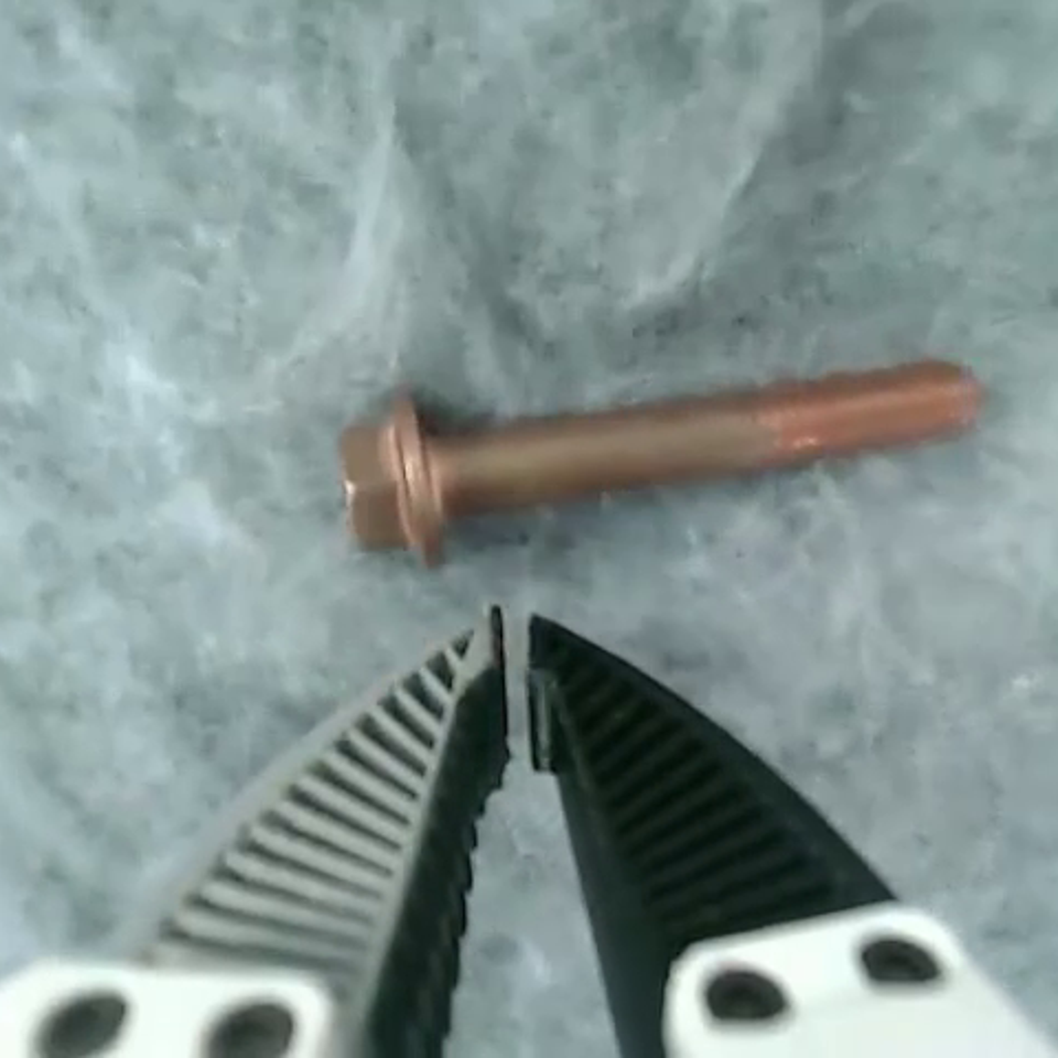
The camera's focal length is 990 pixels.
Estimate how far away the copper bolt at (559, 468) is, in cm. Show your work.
True span ≈ 7.1 cm
Endpoints: (342, 483), (909, 444)
Span in pixels = √((909 − 342)² + (483 − 444)²) = 568 px
Distance = focal length × true span ÷ span in pixels = 990 × 7.1 ÷ 568 = 12.4 cm
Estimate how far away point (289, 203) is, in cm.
11.4
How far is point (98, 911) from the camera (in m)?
0.144
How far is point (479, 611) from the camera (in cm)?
13.0
